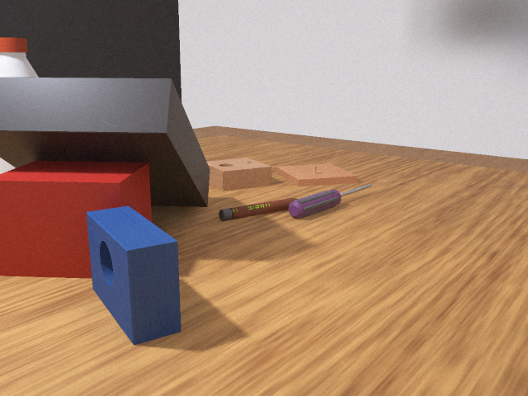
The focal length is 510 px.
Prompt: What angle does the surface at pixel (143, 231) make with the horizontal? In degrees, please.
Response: Around 0 deg.

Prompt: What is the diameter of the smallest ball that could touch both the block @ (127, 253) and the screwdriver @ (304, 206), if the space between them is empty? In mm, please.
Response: Around 187 mm.

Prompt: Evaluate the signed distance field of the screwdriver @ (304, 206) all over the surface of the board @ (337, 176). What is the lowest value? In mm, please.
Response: Around 51 mm.

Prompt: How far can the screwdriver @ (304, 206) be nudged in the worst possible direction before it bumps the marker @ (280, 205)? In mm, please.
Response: Around 10 mm.

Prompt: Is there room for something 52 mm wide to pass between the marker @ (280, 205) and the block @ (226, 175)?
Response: Yes.

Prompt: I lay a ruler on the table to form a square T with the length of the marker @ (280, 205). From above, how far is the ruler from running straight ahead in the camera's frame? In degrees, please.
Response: Around 33 deg.

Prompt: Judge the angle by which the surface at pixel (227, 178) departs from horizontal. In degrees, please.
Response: Around 90 deg.

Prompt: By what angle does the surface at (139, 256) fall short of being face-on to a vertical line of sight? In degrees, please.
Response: Around 90 deg.

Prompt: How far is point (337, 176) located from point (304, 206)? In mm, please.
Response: Around 166 mm.

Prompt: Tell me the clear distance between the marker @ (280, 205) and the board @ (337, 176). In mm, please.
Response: Around 88 mm.

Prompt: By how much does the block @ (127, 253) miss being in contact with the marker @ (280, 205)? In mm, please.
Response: Around 144 mm.

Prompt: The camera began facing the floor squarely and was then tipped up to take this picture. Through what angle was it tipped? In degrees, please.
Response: Around 75 deg.

